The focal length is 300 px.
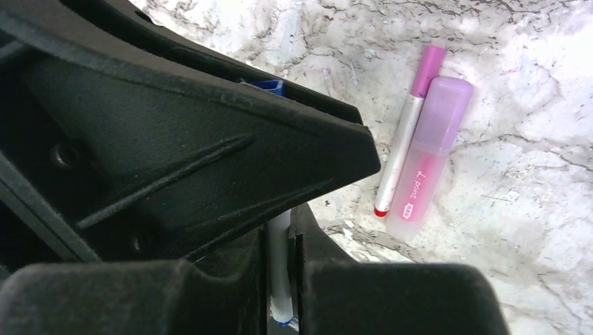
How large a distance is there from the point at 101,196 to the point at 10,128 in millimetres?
24

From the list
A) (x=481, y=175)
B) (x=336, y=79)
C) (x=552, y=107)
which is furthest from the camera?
(x=336, y=79)

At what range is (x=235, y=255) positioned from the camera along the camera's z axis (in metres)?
0.081

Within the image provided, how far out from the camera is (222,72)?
3.68 inches

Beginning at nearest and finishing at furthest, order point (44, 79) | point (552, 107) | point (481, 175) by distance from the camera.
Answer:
point (44, 79), point (552, 107), point (481, 175)

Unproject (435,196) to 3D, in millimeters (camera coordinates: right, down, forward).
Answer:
(97, 19, 215)

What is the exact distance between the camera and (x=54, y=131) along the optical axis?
0.073 metres

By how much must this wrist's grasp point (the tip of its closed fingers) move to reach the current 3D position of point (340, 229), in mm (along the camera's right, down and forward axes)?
(43, 34, 114)

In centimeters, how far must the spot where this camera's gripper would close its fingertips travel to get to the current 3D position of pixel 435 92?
11.2

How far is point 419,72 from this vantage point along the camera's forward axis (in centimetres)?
18.6

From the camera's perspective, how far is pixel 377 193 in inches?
8.98

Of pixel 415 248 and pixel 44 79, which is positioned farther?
pixel 415 248

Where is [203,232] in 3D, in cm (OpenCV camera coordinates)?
(-2.8, 1.8, 8.8)

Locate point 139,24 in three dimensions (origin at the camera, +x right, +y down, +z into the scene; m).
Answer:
(-0.047, -0.043, 0.089)

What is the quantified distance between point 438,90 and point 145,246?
0.555ft

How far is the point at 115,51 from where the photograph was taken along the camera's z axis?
66 mm

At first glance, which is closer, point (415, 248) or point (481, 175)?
point (481, 175)

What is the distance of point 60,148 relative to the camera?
2.84 inches

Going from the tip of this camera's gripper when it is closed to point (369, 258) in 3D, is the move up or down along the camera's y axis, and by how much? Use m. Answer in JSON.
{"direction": "down", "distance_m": 0.058}

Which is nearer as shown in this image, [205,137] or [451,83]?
[205,137]

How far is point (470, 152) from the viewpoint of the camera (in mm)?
195

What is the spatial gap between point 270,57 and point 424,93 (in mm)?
121

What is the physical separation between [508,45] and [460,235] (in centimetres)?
12.7

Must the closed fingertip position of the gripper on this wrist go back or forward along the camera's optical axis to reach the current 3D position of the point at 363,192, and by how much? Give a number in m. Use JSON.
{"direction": "forward", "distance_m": 0.091}

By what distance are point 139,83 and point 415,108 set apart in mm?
166

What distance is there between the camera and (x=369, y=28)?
19.9 centimetres
